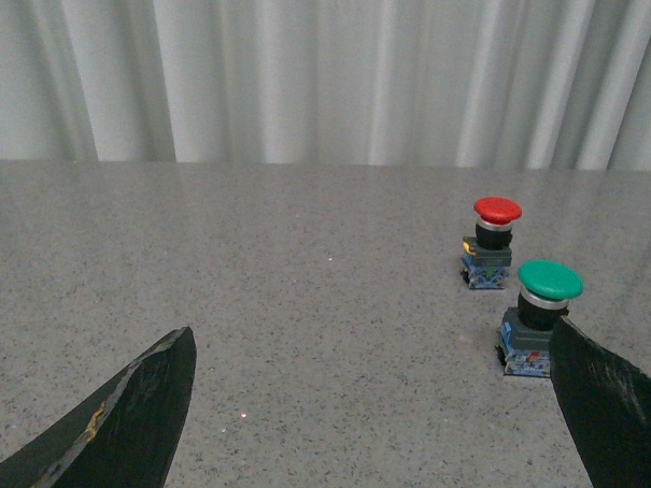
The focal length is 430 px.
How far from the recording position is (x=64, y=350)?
31.0cm

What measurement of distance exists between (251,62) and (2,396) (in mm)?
520

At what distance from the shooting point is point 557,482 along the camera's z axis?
0.229 metres

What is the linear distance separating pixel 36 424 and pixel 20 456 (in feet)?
0.808

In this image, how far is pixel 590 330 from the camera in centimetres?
33.8

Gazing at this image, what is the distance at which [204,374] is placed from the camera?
0.292 metres

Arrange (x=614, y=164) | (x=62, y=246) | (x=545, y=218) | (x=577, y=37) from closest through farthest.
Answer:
(x=62, y=246) → (x=545, y=218) → (x=577, y=37) → (x=614, y=164)

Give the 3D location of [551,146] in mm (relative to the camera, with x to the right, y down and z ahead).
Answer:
(350, -151, 661)

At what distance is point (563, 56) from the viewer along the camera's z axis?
1.965 feet

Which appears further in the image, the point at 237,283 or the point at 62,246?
the point at 62,246

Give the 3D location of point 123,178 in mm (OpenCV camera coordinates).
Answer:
(-291, -94, 616)

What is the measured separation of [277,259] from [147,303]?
0.414 feet

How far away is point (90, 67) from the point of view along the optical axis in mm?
619

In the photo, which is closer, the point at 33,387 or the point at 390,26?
the point at 33,387

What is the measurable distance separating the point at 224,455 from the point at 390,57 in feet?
1.815

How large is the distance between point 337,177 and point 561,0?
385mm

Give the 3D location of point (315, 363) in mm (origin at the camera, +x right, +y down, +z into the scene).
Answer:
(-7, 85, 302)

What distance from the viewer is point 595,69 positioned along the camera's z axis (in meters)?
0.624

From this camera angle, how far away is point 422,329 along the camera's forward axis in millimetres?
337

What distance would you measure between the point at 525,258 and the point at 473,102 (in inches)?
11.84

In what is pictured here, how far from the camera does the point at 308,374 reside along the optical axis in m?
0.294

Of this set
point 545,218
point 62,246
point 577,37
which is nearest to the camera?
point 62,246

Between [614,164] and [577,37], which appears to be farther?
[614,164]
